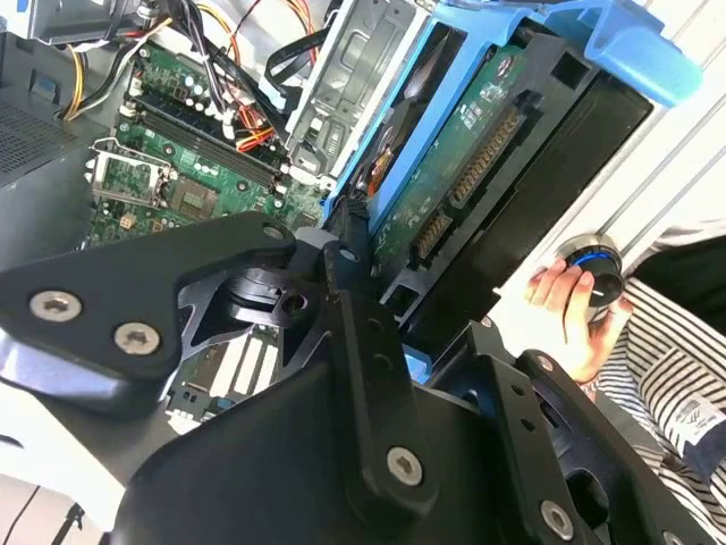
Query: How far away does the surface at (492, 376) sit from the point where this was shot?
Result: ~9.2 centimeters.
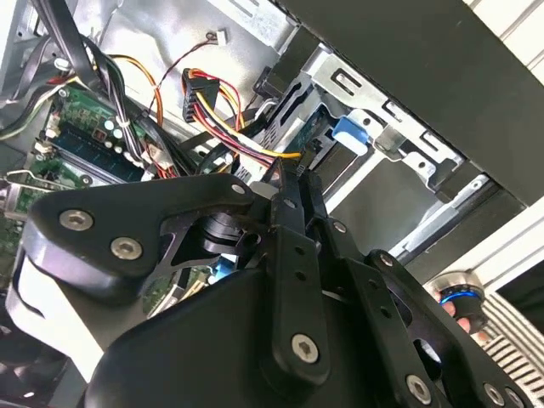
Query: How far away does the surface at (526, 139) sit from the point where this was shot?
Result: ~13.4 centimeters.
